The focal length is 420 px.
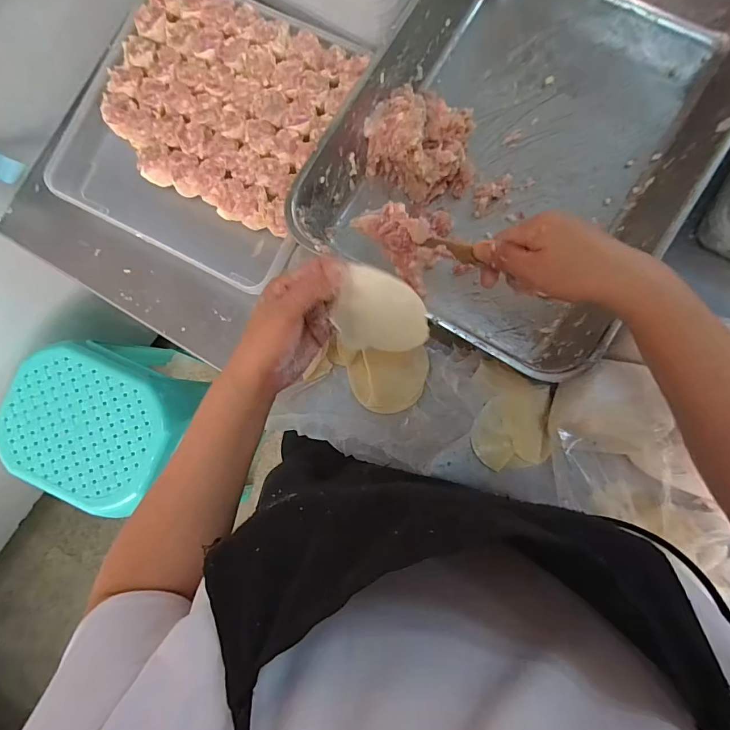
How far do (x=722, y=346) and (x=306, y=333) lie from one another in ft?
0.978

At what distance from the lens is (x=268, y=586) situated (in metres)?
0.196

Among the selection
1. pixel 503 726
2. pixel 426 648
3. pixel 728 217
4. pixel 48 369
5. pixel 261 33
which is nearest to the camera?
pixel 503 726

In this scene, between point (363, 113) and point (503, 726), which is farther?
point (363, 113)

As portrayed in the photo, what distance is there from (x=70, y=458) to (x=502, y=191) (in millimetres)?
802

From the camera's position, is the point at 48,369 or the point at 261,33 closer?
the point at 261,33

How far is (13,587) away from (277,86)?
1589 millimetres

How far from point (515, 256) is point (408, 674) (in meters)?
0.302

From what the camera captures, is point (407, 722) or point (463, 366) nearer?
point (407, 722)

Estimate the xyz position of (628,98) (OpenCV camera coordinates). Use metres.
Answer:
(0.291, -0.295, 0.511)

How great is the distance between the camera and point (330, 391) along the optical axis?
1.571 ft

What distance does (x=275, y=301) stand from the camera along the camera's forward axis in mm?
329

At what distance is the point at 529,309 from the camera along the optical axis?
0.473 meters

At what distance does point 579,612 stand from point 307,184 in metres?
0.416

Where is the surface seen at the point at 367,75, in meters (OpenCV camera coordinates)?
(0.001, -0.286, 0.440)

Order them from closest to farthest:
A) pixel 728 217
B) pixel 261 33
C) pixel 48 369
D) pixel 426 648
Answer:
pixel 426 648
pixel 728 217
pixel 261 33
pixel 48 369

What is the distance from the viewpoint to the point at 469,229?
493mm

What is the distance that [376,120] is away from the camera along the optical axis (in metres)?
0.468

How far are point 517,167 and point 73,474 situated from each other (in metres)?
0.835

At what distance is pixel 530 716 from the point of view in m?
0.162

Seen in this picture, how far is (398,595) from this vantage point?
7.81 inches

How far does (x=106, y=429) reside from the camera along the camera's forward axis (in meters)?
0.724

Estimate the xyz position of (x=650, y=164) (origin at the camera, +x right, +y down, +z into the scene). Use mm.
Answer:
(308, -215, 493)
